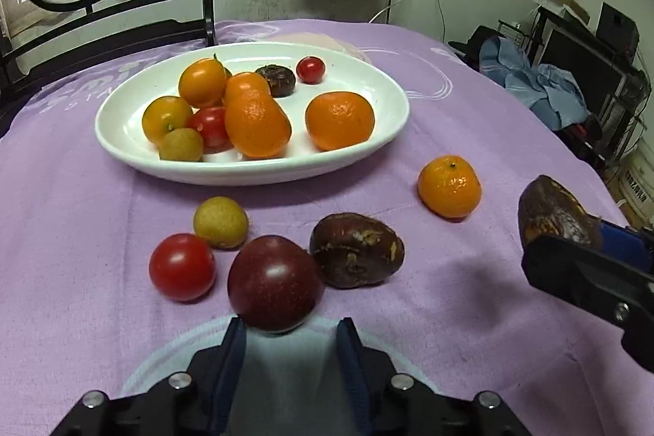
[request] Is the measured width of the red tomato seen at x=181, y=268 below 5 centimetres? Format: JSON
[reply] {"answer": true}
[request] In the picture, would the small orange seen at x=448, y=183 be moved right or left to get to the yellow-green fruit seen at x=221, y=222? Format: JSON
[reply] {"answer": "left"}
[request] Hey, the place where the red tomato seen at x=181, y=268 is: how would the white oval plate seen at x=119, y=117 have to move to get there, in the camera's left/right, up/down and forward/back? Use cm. Round it. Use signs: + is right and up and forward. Format: JSON
[reply] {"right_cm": 10, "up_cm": -12, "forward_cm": -8}
